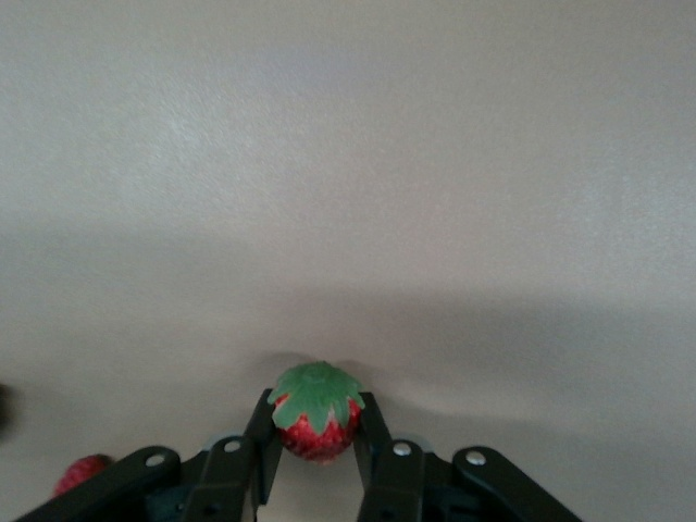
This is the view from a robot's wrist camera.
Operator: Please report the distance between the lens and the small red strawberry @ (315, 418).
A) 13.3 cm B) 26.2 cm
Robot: A
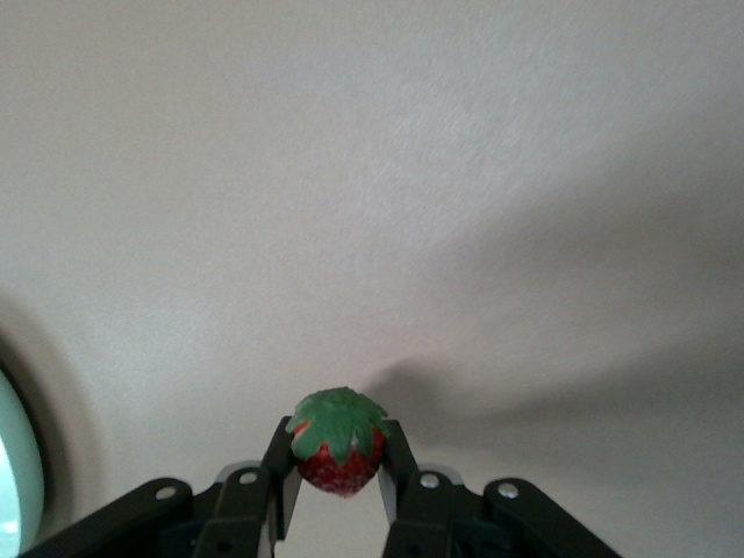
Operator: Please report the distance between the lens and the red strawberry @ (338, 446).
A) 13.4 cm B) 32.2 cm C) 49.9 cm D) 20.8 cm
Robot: A
